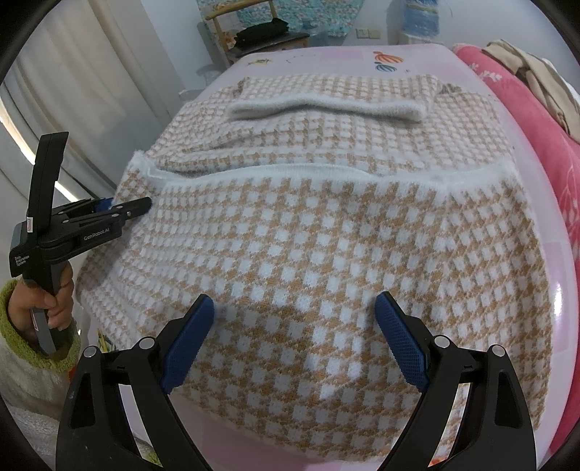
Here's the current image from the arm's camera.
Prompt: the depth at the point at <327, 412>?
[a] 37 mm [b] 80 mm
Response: b

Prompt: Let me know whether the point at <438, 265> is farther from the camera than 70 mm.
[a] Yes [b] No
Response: a

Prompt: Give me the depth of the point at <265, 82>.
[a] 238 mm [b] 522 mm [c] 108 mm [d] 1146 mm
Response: a

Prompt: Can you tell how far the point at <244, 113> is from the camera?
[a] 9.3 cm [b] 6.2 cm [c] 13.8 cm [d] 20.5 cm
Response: d

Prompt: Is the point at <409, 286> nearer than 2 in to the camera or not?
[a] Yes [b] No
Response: b

